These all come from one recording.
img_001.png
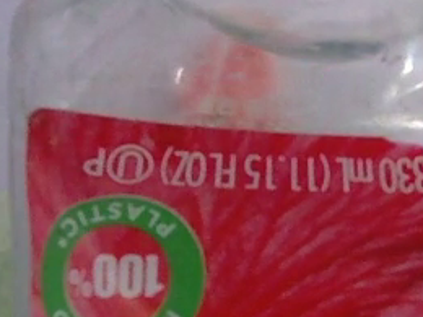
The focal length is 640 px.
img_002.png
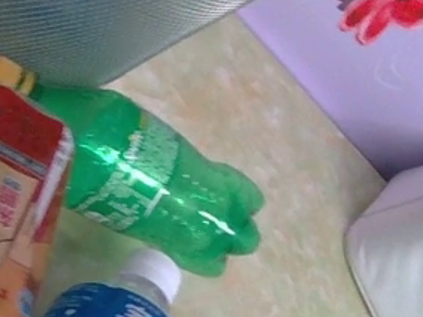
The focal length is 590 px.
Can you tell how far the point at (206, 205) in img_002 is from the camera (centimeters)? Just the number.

30

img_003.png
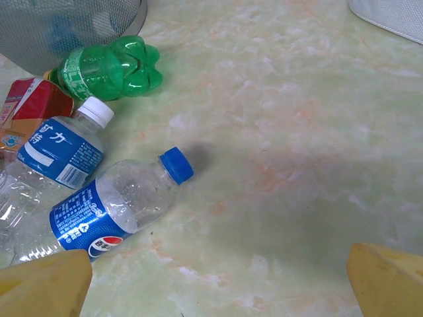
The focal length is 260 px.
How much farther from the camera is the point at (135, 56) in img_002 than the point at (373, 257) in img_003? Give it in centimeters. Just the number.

22

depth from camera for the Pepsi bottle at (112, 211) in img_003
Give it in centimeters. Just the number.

19

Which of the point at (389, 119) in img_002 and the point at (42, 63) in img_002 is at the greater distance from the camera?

point at (389, 119) in img_002

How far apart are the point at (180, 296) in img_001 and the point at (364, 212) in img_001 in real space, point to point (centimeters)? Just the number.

2

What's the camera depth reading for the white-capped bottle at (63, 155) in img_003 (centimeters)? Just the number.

23

